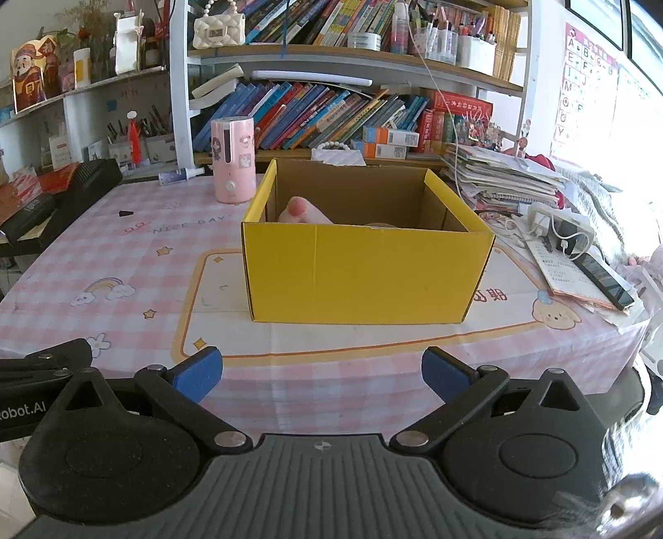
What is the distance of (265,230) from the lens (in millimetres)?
260

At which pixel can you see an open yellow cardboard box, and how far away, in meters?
[365, 273], 0.289 meters

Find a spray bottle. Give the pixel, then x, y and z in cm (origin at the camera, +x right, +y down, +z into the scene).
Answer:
(180,175), at (-34.1, -24.4, 67.7)

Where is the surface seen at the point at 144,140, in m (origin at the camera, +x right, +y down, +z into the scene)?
(-0.547, -0.420, 0.791)

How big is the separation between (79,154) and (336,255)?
3.165 ft

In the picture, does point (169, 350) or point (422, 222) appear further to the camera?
point (422, 222)

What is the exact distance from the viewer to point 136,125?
775 mm

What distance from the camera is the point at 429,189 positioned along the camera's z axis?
0.429 meters

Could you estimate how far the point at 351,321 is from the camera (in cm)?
32.5

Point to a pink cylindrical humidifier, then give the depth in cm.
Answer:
(233,159), 52.7 cm

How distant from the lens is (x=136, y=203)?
1.913 feet

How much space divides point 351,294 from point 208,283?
0.187 m

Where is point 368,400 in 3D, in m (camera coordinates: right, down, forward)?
(0.049, 0.127, 0.292)

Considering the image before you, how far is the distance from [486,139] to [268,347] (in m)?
0.854

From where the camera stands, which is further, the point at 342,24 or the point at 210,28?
the point at 342,24

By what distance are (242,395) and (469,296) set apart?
25.8cm

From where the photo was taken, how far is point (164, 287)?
0.363m

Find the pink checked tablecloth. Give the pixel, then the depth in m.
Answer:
[83, 256], 0.411 m

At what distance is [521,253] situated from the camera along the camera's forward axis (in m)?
0.483

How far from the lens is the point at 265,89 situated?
0.693 m

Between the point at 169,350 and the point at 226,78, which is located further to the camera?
the point at 226,78
